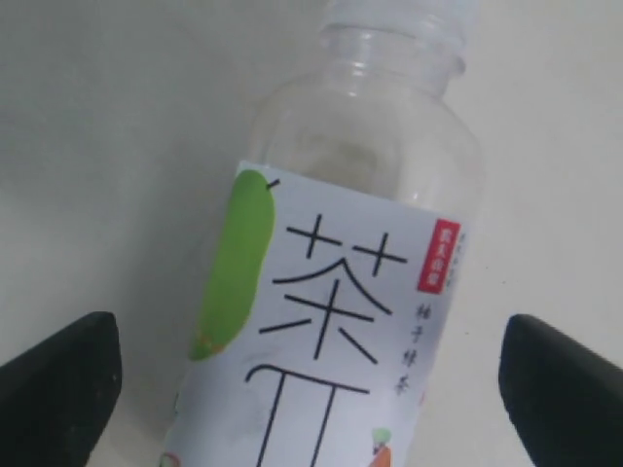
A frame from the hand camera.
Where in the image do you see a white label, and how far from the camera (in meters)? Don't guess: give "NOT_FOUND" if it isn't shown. (321,388), 0.107 m
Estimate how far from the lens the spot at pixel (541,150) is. The spot at pixel (541,150) sits about 0.174 m away.
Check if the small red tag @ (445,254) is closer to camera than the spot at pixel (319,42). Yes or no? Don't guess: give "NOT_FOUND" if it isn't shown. yes
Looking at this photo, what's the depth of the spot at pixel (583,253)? Depth: 0.177 m.
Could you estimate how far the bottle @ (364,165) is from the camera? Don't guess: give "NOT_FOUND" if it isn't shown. 0.113 m or so.
